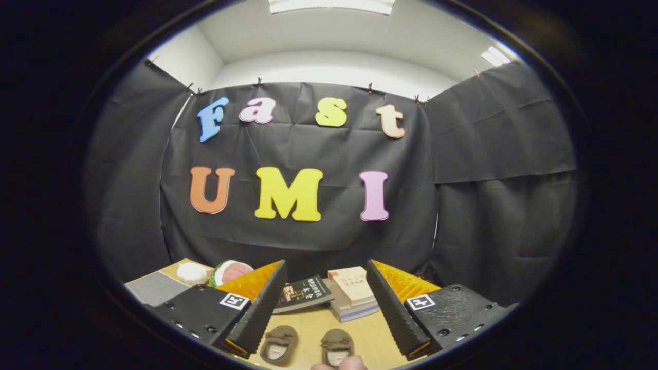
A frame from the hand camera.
Could you work out the distance between the spot at pixel x=277, y=128 and the spot at pixel x=331, y=195 (inches)? Just the number.
Answer: 21.2
Give me the depth of the spot at pixel x=276, y=193. (in inches) Just the number.
Answer: 32.6
What's the z-distance of the spot at pixel x=363, y=222 from the camera (inches)? Just the number.
Answer: 34.0
Is the spot at pixel x=277, y=128 more than 20 inches from where the picture was taken?
Answer: Yes.
Estimate how far from the lens the spot at pixel x=331, y=195 is. (in inches) Just the number.
Answer: 34.0
How far is the spot at pixel x=455, y=255 from me, looking through this camera (inches)? Just the number.
Answer: 26.4
